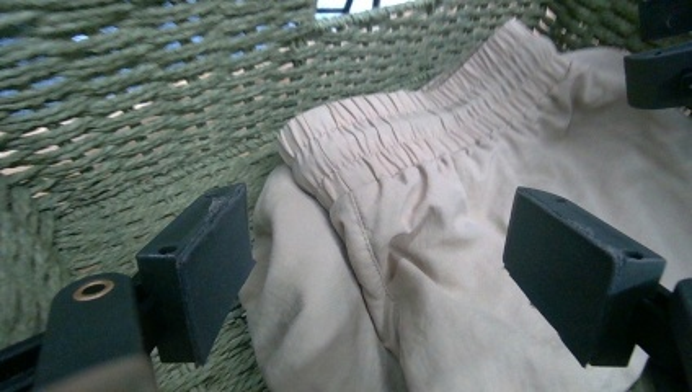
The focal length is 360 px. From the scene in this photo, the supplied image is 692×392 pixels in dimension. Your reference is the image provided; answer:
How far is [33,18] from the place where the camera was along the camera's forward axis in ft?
0.355

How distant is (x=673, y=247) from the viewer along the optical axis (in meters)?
0.192

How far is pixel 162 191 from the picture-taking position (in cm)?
18.8

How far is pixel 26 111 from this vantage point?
0.127 meters

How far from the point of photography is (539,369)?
0.432ft

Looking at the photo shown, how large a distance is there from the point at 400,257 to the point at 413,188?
0.095 ft

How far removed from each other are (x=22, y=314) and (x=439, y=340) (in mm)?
138

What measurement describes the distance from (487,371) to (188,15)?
0.173m

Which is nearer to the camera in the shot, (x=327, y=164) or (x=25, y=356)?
(x=25, y=356)

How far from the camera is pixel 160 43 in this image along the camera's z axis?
0.446 ft

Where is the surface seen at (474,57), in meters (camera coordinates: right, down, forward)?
(0.080, -0.086, 0.219)

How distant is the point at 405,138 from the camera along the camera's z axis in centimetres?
17.0

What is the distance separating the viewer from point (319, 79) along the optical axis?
20.6 centimetres

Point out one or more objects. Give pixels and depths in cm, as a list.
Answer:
- cloth (457,245): 15.1 cm
- gathered elastic waistband (392,134): 16.7 cm
- basket wall (149,90): 14.9 cm

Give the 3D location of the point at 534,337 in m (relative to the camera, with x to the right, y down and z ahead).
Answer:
(0.075, 0.056, 0.140)

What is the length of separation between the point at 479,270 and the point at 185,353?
0.413 ft

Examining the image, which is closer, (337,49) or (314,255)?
(314,255)

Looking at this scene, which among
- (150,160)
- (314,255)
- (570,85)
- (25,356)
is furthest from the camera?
(570,85)
